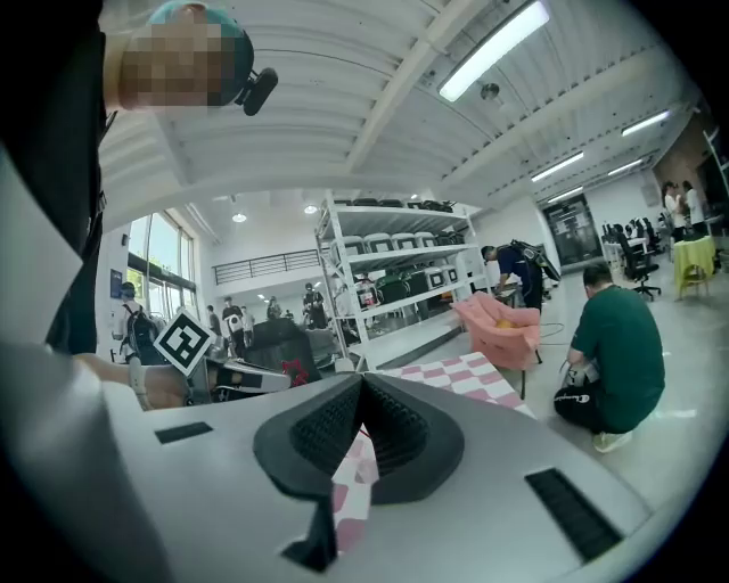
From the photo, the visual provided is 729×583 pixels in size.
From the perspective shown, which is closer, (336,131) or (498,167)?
(336,131)

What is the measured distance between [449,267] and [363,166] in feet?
5.958

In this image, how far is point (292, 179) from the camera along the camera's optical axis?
1740 millimetres

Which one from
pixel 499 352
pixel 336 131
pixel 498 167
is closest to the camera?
pixel 499 352

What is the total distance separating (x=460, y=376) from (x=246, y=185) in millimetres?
2467

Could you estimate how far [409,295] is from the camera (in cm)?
161.7

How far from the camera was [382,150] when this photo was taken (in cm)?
192.3

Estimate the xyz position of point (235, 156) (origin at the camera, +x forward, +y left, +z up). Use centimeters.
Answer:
(133.1, 139.9, 147.5)

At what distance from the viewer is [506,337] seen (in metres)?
1.104

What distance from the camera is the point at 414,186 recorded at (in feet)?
8.372

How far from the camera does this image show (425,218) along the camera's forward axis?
187.5 centimetres

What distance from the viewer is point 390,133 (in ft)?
5.392

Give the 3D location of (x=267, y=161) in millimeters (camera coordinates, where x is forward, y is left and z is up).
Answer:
(1579, 1124, 1526)

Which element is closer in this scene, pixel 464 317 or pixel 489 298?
pixel 464 317

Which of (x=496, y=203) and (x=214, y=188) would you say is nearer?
(x=214, y=188)

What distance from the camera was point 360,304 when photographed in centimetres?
133.7

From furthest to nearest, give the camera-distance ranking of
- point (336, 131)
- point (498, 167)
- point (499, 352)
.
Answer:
point (498, 167)
point (336, 131)
point (499, 352)

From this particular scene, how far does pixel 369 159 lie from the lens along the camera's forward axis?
2.061 m

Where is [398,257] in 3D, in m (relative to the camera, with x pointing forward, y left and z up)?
(1.582, -0.331, 0.311)

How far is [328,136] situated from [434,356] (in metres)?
2.951

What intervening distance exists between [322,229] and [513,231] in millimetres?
5613

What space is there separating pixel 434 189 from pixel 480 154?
3.373ft

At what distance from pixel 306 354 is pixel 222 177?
2069 mm
